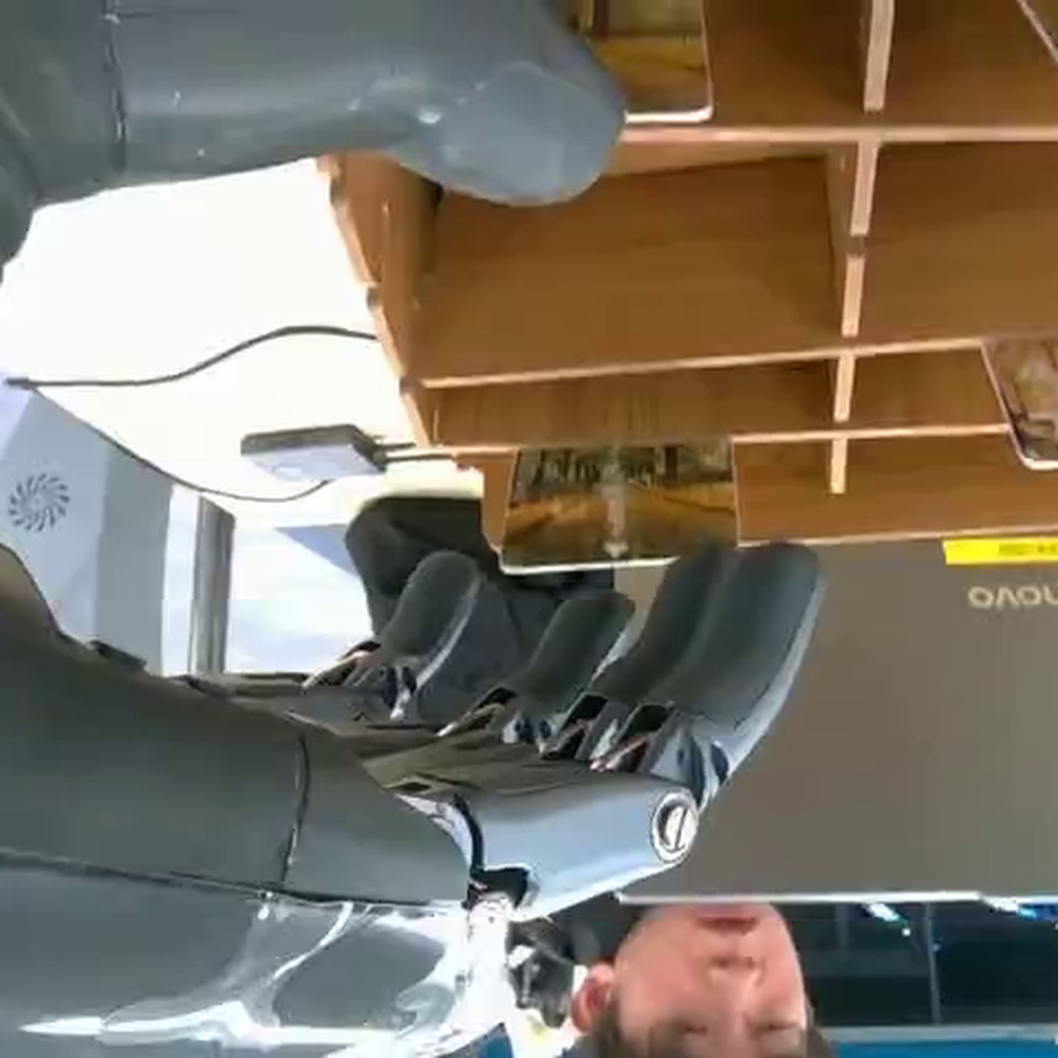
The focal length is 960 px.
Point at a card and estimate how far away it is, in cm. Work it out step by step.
Location: (633, 505)
Opposite edges: (508, 511), (735, 503)
Apparent size = sqrt((735 - 508)^2 + (511 - 503)^2) = 227 px
Real size: about 5.3 cm
Depth = focal length * real size / apparent size = 960 * 5.3 / 227 = 22.4 cm
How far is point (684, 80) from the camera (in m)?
0.14
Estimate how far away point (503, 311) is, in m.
0.23
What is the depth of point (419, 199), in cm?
22.5
